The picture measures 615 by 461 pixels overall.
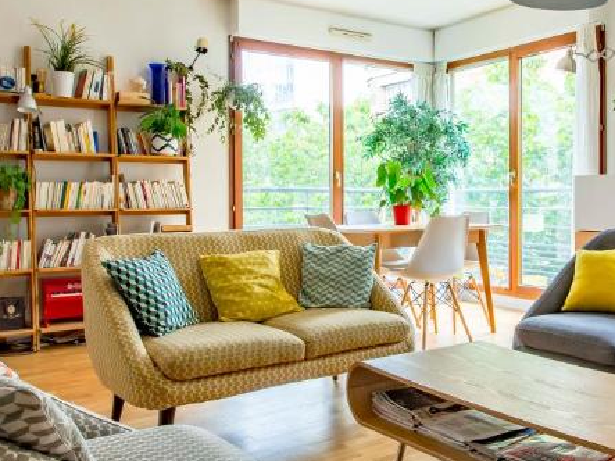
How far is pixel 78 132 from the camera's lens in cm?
537

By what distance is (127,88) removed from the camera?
223 inches

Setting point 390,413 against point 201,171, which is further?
point 201,171

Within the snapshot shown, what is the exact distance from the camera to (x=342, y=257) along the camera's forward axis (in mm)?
3534

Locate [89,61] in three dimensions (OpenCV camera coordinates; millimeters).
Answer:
(-1533, -1245, 5511)

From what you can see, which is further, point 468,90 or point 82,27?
point 468,90

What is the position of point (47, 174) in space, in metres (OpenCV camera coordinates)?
(-1.79, -0.41, 5.49)

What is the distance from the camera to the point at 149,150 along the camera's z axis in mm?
5640

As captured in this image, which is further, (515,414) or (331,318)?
(331,318)

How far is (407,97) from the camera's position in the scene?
6.72 meters

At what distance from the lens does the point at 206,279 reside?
340 centimetres

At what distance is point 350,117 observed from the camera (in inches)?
260

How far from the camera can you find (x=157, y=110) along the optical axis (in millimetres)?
5538

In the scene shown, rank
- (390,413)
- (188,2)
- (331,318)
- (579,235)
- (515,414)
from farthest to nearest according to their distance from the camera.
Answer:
(188,2) > (579,235) > (331,318) > (390,413) > (515,414)

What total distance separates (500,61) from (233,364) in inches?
177

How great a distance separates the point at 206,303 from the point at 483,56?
13.5 feet

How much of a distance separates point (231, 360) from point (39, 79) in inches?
131

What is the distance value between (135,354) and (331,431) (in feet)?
2.84

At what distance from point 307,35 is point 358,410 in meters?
4.47

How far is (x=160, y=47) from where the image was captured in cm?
580

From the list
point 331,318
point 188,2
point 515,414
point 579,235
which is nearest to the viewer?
point 515,414

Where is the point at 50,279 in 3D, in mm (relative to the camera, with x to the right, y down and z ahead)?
(-1736, 338, 5401)

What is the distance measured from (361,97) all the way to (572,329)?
4.25 metres
